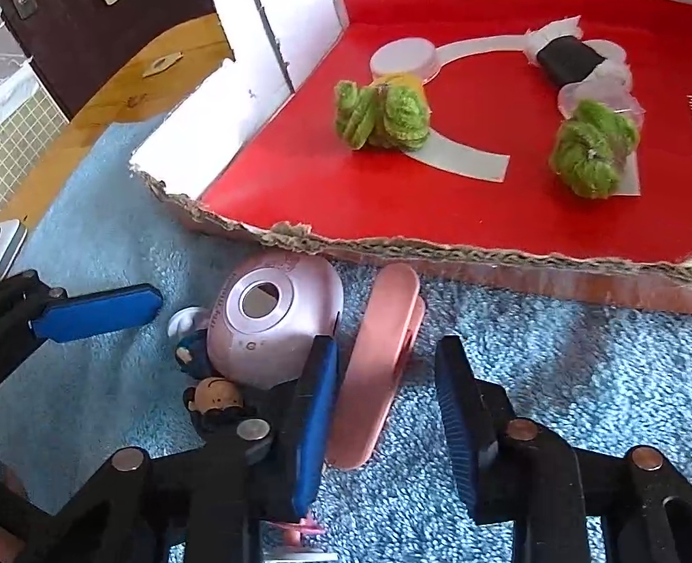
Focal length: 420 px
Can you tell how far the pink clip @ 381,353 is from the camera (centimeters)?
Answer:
10.9cm.
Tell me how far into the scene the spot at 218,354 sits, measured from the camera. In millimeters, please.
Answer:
About 132mm from the camera.
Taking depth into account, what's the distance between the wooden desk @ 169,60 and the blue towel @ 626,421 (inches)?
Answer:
The distance is about 19.3in.
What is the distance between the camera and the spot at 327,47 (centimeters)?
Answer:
Its depth is about 26.4cm.
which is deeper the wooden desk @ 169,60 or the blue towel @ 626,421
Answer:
The wooden desk is the more distant one.
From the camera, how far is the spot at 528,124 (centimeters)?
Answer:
I'd estimate 16.5cm.
